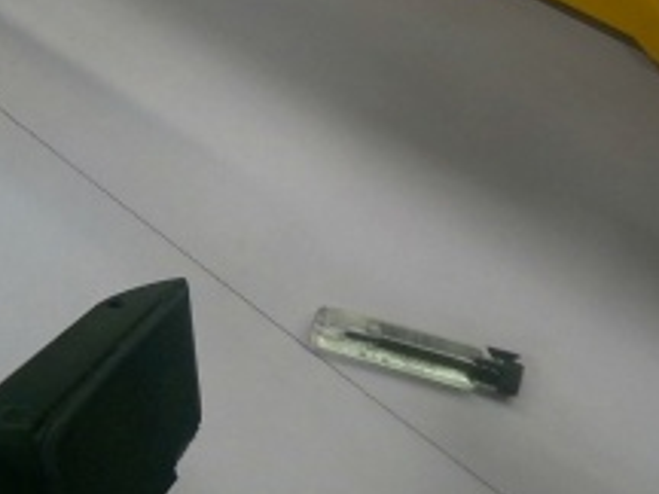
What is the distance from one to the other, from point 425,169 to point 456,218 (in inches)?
0.72

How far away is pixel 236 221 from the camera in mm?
191

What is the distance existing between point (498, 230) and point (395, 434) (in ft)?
0.20

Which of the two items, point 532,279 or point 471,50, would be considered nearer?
point 532,279

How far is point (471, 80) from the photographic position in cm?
20.3

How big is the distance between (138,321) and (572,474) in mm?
109

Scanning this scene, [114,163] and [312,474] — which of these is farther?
[114,163]

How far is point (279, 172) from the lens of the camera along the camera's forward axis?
0.646 feet

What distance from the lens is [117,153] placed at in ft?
0.68

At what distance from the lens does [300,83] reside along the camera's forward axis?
212 mm

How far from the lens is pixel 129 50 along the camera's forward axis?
0.23 metres

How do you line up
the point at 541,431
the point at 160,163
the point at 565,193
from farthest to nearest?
the point at 160,163
the point at 565,193
the point at 541,431

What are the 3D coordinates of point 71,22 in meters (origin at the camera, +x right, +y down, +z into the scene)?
(-0.085, -0.075, 0.238)

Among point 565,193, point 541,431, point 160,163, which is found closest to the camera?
point 541,431

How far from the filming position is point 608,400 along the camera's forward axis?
15.0cm

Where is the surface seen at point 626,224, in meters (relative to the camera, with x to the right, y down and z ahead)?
(0.081, -0.006, 0.172)

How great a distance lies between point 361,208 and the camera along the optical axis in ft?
0.61

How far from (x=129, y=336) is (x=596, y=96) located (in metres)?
0.16

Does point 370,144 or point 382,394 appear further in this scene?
point 370,144

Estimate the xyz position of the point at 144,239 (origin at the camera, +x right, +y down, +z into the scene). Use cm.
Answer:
(-5.0, -0.2, 19.2)

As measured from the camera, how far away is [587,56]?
0.660 feet

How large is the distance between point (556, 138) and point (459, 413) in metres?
0.09
